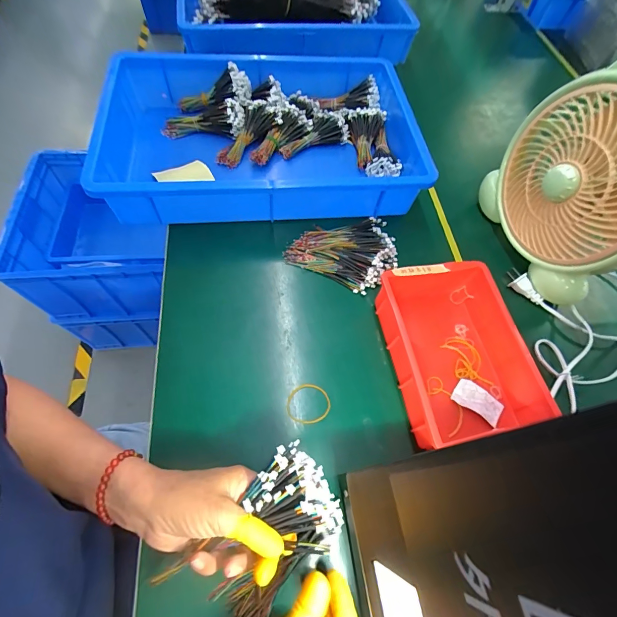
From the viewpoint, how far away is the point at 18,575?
206mm

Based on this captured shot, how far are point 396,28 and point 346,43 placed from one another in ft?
0.334

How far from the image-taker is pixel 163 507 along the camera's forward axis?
250 millimetres

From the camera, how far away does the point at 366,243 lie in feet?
1.559

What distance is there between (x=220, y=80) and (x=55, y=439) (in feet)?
1.791

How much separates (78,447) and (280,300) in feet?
0.823

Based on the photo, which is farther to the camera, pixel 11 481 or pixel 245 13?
pixel 245 13

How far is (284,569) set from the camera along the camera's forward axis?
0.296 metres

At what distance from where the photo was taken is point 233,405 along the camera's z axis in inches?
14.42

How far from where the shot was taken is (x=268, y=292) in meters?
0.437

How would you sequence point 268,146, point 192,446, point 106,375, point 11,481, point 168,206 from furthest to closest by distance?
point 106,375, point 268,146, point 168,206, point 192,446, point 11,481

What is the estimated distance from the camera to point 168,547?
26.8 centimetres

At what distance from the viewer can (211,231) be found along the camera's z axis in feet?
1.599

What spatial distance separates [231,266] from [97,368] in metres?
0.975

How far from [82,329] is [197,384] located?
2.774 feet

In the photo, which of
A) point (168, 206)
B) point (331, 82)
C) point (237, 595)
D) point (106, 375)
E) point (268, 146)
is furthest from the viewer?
point (106, 375)

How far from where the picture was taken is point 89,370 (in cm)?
116.6

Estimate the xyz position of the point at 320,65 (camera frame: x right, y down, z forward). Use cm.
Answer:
(2.1, -41.6, 58.5)

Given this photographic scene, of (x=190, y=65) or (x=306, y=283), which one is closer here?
(x=306, y=283)

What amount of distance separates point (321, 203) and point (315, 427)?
29.2 centimetres

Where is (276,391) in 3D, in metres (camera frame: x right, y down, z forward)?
(-0.035, 0.092, 0.377)

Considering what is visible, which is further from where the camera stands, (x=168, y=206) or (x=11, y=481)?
(x=168, y=206)

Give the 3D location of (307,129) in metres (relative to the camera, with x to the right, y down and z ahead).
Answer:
(-0.001, -0.299, 0.570)
